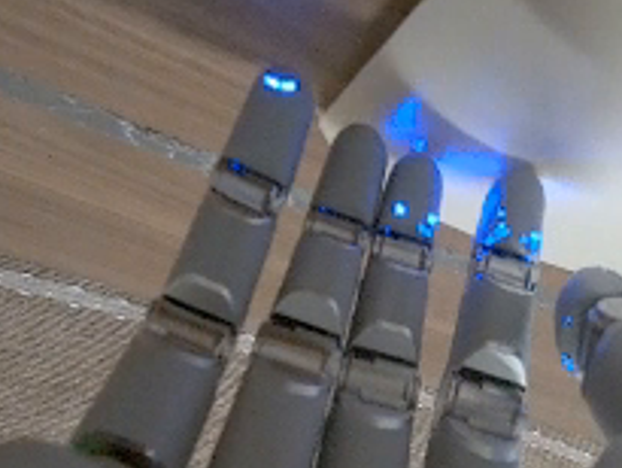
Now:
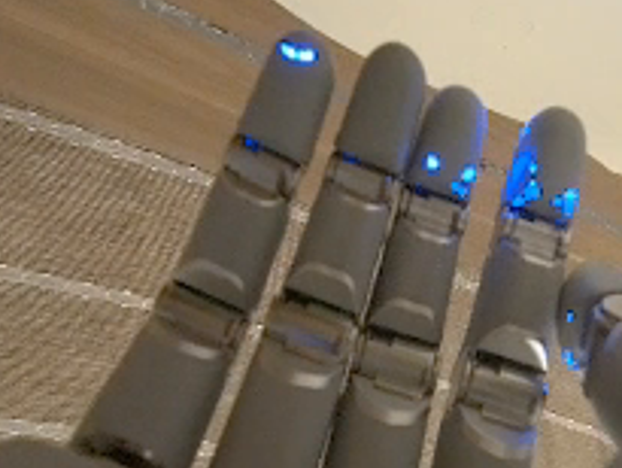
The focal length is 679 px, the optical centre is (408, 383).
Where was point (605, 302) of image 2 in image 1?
on the gripper
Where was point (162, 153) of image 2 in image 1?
hidden
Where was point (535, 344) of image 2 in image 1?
moved
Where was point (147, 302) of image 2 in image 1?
out of view
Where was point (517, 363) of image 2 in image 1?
moved
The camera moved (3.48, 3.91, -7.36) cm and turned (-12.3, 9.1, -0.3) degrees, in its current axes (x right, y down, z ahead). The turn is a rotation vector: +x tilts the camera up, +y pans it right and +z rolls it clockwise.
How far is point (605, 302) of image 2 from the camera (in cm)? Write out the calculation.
Match in image 1: it moves with the camera, so can't triangulate
Depth ≈ 11.2 cm
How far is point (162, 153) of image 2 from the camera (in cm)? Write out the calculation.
Match in image 1: hidden, so can't triangulate
Depth ≈ 55.2 cm
